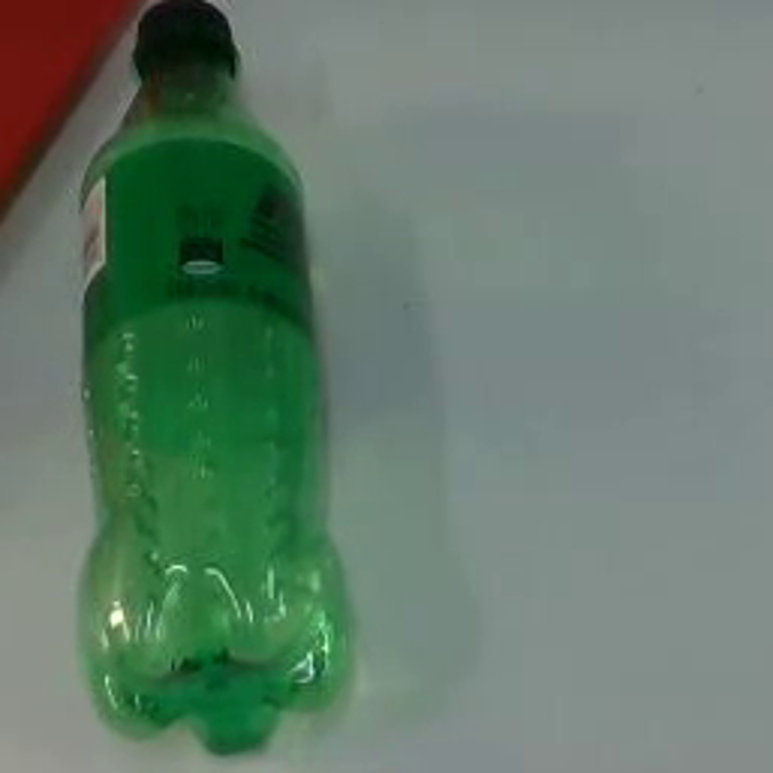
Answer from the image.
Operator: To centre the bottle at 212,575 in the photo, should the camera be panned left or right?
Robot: Left.
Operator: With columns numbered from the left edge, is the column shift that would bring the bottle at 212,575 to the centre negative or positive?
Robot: Positive.
